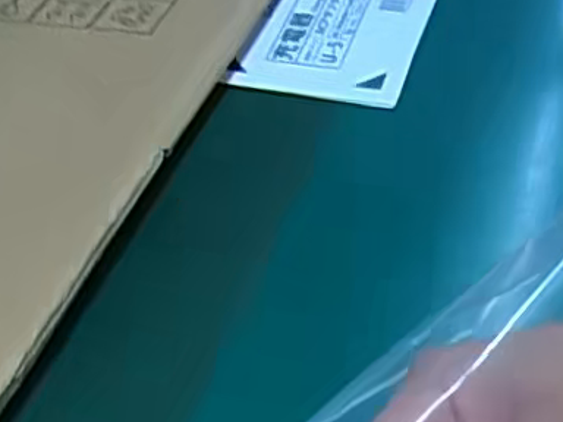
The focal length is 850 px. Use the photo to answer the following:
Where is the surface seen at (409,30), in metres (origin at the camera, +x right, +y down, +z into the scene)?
(0.070, -0.097, 0.463)

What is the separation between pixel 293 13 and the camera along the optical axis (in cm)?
48.8

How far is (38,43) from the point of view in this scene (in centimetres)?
47.8

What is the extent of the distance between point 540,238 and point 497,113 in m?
0.22

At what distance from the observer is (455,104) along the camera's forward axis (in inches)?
49.19

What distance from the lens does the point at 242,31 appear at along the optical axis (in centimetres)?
48.8

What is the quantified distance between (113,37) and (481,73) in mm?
880

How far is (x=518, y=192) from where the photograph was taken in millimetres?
1372

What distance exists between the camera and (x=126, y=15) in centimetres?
47.9

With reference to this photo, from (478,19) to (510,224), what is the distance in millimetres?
394

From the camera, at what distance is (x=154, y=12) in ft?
1.58

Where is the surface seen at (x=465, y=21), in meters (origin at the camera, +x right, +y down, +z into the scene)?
(0.251, -0.257, 1.161)

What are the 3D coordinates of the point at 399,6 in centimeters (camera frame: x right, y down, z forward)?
(6.7, -11.5, 48.8)

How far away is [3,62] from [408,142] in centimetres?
82.4

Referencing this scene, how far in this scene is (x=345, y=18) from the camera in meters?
0.48

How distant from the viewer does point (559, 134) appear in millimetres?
1241

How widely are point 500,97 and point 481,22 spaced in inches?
5.98

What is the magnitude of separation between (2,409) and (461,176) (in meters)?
1.07
